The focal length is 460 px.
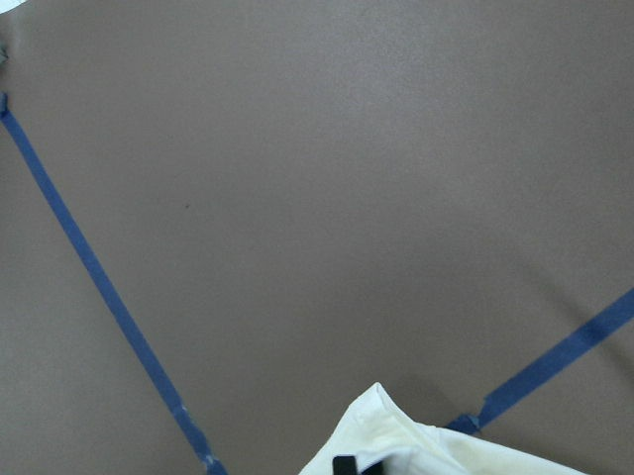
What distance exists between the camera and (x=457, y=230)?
9.10 inches

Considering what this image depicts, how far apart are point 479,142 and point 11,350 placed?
12.58 inches

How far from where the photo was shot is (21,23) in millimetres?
341

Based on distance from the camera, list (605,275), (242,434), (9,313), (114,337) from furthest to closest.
(9,313) > (114,337) > (242,434) > (605,275)

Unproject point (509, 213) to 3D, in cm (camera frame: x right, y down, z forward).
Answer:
(9.4, -1.1, 22.5)

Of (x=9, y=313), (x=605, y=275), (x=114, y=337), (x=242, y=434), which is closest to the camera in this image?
(x=605, y=275)

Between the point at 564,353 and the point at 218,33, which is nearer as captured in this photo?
the point at 564,353

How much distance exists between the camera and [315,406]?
0.24 m

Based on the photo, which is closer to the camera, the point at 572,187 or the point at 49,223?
the point at 572,187

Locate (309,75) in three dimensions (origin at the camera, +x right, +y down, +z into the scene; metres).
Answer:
(-0.005, -0.094, 0.267)

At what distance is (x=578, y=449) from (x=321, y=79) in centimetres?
22.6

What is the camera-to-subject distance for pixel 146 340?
27.6 cm

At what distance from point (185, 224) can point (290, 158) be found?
0.249 feet

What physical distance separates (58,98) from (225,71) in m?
0.13

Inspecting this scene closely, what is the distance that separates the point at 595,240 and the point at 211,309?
0.20m

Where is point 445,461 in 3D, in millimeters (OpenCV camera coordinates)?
(52, 93, 189)

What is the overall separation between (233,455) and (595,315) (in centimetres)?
19.6

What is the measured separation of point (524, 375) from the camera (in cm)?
21.2

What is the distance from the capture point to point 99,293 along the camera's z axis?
0.29 m

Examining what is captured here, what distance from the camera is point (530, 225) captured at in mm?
221

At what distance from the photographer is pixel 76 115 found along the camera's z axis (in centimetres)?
31.4

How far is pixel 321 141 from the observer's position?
260mm

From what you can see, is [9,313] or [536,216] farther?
[9,313]
